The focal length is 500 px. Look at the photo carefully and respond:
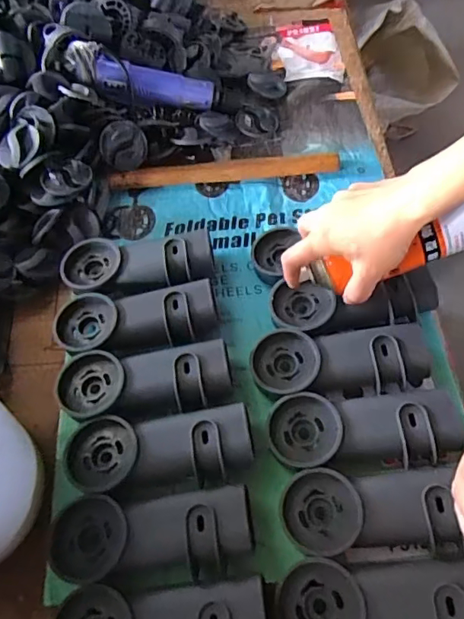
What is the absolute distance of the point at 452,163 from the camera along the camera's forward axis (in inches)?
14.16

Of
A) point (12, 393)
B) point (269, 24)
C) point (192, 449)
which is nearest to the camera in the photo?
point (192, 449)

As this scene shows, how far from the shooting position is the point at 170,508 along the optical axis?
0.401 metres

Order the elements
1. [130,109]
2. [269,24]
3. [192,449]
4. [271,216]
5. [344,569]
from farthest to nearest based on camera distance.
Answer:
[269,24] > [130,109] > [271,216] > [192,449] > [344,569]

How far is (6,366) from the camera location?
51.9cm

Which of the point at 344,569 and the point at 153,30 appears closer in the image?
the point at 344,569

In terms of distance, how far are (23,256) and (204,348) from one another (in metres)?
0.256

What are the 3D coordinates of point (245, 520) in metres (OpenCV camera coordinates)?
(0.010, 0.165, 0.388)

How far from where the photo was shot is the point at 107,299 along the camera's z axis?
0.516m

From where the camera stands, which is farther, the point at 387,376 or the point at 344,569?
the point at 387,376

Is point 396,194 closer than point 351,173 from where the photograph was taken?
Yes

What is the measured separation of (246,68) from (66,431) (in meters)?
0.576

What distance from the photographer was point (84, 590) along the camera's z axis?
15.13 inches

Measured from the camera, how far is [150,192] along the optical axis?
2.064 ft

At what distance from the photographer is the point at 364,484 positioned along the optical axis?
1.343 feet

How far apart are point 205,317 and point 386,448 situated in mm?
205

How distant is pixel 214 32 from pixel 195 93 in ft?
0.613

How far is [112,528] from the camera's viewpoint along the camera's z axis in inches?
16.03

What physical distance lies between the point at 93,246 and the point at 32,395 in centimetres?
17.3

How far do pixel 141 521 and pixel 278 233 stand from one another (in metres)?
0.324

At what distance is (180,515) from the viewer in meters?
0.394

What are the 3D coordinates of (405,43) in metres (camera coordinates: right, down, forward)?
(0.444, -0.683, 1.275)

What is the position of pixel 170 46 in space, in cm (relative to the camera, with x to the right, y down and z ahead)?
(-9.1, -38.8, 73.0)
